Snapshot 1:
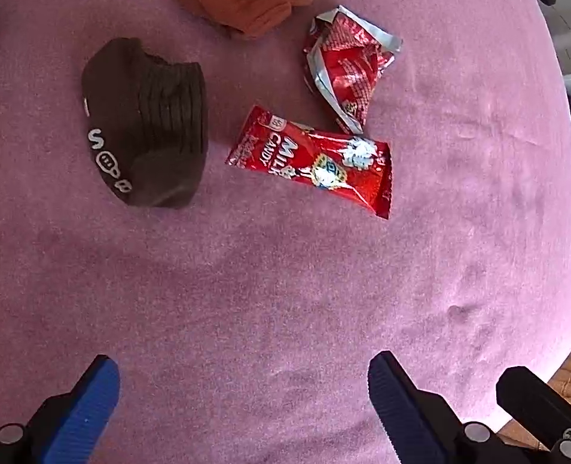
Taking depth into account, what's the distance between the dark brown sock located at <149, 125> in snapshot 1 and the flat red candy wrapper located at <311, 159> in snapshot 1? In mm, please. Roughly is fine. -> About 85 mm, straight-line.
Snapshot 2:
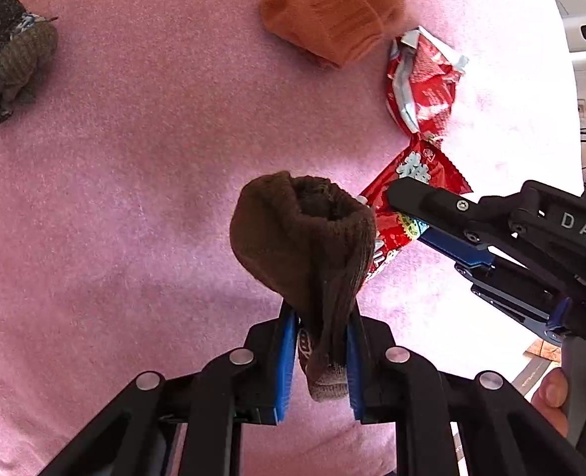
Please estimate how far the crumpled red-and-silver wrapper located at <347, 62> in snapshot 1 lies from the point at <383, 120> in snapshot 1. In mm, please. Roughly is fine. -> About 52 mm, straight-line.
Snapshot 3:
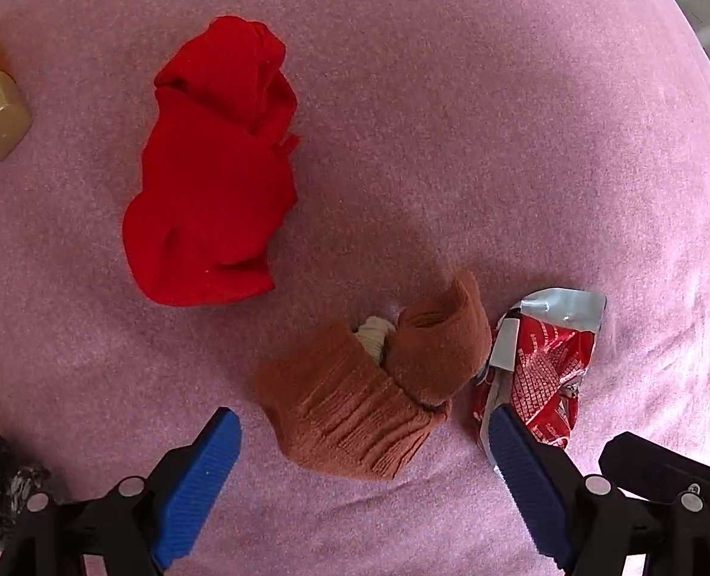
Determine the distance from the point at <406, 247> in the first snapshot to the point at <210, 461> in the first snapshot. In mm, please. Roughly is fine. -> approx 190 mm
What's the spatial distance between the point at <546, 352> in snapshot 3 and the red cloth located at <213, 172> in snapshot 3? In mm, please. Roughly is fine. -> I'd say 131 mm.
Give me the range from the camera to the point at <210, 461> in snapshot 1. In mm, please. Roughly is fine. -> I'd say 188 mm.
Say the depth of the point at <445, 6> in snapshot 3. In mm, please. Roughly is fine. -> Roughly 138 mm.
